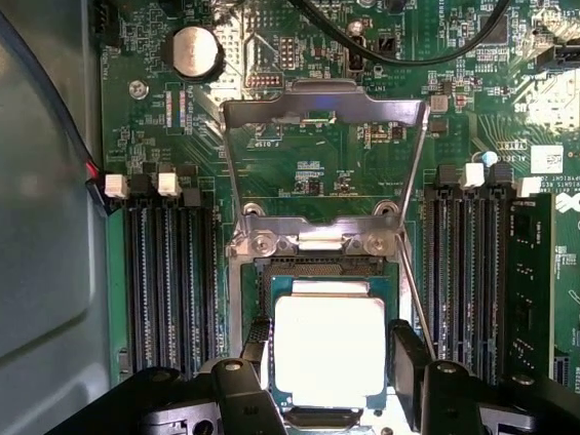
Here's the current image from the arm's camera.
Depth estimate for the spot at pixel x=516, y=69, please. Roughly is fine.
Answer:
16 centimetres
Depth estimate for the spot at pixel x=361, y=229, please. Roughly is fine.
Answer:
16 centimetres
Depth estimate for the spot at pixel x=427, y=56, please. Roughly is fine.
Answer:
16 centimetres
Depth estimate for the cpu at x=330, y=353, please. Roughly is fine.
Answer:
14 centimetres
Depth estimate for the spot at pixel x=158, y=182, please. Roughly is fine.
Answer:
16 centimetres
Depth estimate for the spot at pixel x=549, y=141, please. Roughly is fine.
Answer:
16 centimetres
